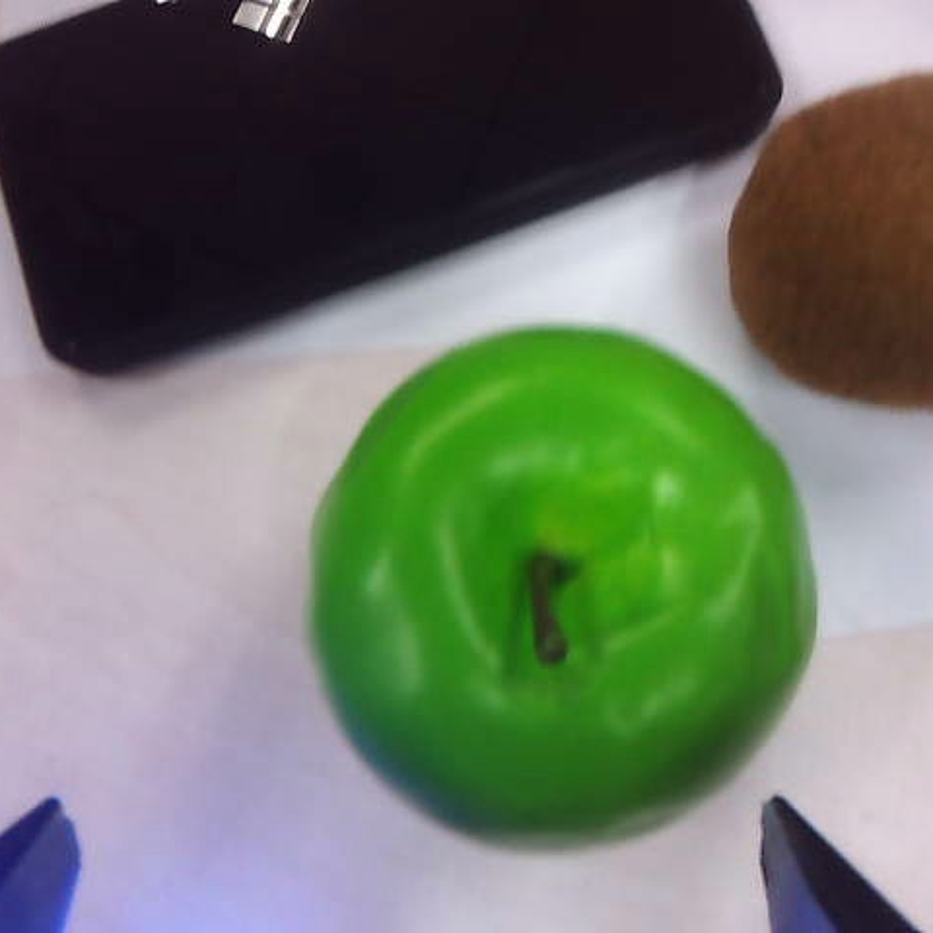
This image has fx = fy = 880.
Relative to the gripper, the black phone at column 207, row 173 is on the left.
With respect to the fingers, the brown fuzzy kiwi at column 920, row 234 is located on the right.
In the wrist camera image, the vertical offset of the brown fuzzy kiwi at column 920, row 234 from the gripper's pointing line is 39 millimetres up.
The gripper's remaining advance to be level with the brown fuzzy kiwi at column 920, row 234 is 78 millimetres.
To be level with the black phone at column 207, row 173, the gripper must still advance 137 millimetres.
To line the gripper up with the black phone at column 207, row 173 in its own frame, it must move 34 millimetres up.
